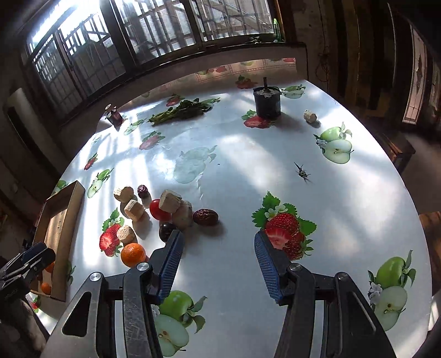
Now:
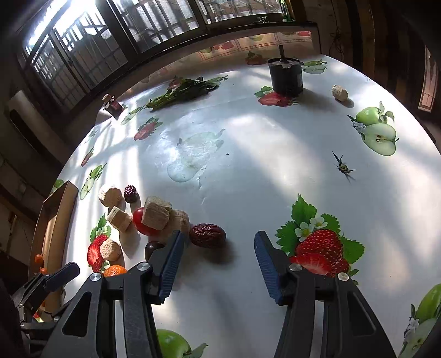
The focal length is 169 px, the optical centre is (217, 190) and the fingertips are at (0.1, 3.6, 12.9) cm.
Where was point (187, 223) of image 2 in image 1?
[191, 209]
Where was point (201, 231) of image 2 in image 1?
[201, 213]
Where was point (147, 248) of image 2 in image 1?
[161, 227]
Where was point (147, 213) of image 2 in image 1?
[165, 200]
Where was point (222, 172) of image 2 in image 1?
[215, 177]
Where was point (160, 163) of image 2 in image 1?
[165, 169]
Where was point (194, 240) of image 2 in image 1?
[196, 220]
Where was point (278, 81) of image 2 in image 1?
[260, 107]
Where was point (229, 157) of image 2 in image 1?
[220, 166]
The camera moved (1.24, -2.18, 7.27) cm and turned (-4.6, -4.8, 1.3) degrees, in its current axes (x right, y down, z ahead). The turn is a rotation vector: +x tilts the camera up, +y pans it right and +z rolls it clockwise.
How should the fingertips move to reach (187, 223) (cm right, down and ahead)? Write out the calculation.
Match in image 1: (191, 209)
Lens distortion: small
Without the rotation = (191, 209) rotated by (4.6, 4.8, -1.3) degrees = (206, 196)
Shift in y = 196 - 223 = -27 px
Pixels from centre = 196 - 190 = 6 px
Depth = (focal length * move down - pixels from centre * move ahead) / shift = (169 * (-2.18) - 6 * 7.27) / (-27) = (-368.42 - 43.62) / (-27) = -412.04 / (-27) = 15.3 cm
Right of the camera = (x - centre x) * depth / focal length = (187 - 217) * 15.3 / 169 = -2.7 cm
Down from the camera = (y - centre y) * depth / focal length = (223 - 190) * 15.3 / 169 = 3.0 cm
Offset = (right, down, depth) - fingertips = (-2.7, 3.0, 15.3) - (0.1, 3.6, 12.9) = (-2.8, -0.6, 2.4) cm
Between the fingers? no
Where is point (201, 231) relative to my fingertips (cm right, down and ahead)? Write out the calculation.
Match in image 1: (201, 213)
Lens distortion: small
Without the rotation = (201, 213) rotated by (4.6, 4.8, -1.3) degrees = (216, 199)
Shift in y = 199 - 231 = -32 px
Pixels from centre = 199 - 190 = 9 px
Depth = (focal length * move down - pixels from centre * move ahead) / shift = (169 * (-2.18) - 9 * 7.27) / (-32) = (-368.42 - 65.43) / (-32) = -433.85 / (-32) = 13.6 cm
Right of the camera: about -1.4 cm
Down from the camera: about 3.4 cm
Offset = (right, down, depth) - fingertips = (-1.4, 3.4, 13.6) - (0.1, 3.6, 12.9) = (-1.5, -0.2, 0.7) cm
Between the fingers? maybe
